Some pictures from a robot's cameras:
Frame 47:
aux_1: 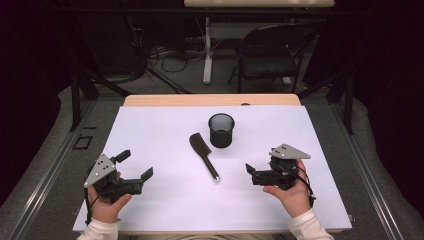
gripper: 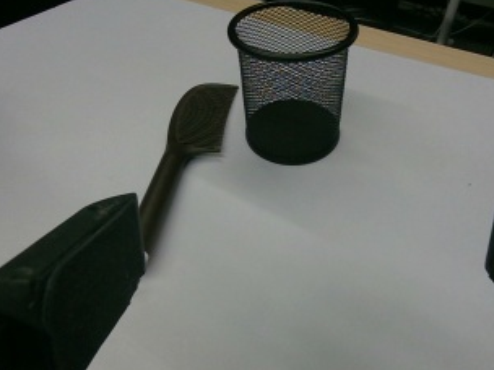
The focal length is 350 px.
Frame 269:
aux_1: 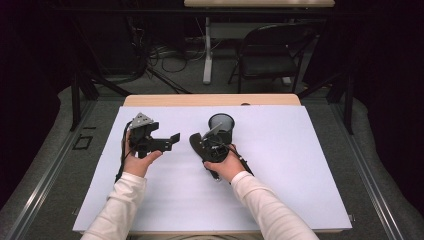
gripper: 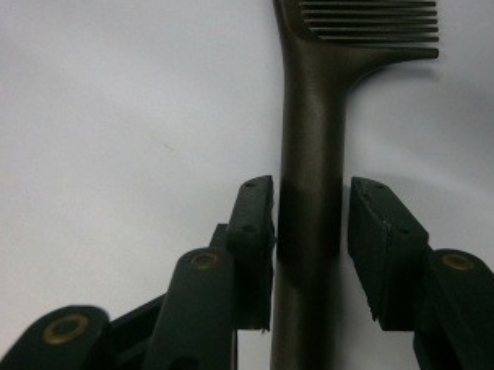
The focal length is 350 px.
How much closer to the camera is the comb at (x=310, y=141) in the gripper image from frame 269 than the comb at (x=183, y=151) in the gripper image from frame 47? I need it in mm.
211
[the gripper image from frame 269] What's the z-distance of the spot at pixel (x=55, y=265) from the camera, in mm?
140
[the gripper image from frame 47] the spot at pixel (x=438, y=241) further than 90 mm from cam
yes
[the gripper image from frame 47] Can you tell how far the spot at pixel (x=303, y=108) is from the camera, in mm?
246
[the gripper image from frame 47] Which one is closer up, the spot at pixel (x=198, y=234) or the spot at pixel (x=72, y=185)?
spot at pixel (x=198, y=234)
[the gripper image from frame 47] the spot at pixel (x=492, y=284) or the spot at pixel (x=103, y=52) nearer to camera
spot at pixel (x=492, y=284)
